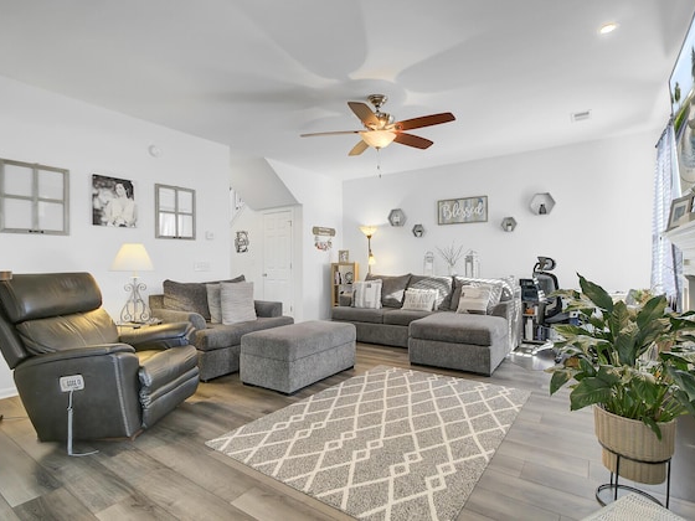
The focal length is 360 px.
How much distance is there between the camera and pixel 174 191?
14.5 feet

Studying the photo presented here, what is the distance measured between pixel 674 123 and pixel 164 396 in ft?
14.1

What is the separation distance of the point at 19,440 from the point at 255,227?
491 centimetres

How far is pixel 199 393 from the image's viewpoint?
3132 mm

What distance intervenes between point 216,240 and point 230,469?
3.42m

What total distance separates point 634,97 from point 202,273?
518 centimetres

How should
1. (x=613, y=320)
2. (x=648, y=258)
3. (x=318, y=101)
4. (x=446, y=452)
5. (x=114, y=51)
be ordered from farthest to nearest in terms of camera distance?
(x=648, y=258)
(x=318, y=101)
(x=114, y=51)
(x=446, y=452)
(x=613, y=320)

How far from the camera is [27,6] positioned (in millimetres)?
2275

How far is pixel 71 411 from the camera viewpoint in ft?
7.06

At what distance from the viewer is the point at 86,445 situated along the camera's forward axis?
90.0 inches

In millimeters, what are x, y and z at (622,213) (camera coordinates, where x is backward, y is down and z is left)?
(-4434, -603, -3561)

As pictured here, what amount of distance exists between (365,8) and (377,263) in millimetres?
4711

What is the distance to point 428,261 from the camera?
5922 millimetres

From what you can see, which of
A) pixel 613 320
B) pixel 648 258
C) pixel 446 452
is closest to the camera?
pixel 613 320

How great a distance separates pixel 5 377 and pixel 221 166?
3113 millimetres

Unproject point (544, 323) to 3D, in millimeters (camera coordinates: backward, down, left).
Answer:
(-4265, 770, -2427)

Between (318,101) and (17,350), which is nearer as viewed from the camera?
(17,350)

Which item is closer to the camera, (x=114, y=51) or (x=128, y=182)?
(x=114, y=51)

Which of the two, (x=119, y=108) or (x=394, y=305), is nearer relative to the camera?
(x=119, y=108)

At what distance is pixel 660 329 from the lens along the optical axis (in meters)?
1.31

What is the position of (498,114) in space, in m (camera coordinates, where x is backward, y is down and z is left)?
(-3.80, -1.59, -1.65)

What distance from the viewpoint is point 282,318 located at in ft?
13.9

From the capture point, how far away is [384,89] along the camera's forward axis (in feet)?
10.7
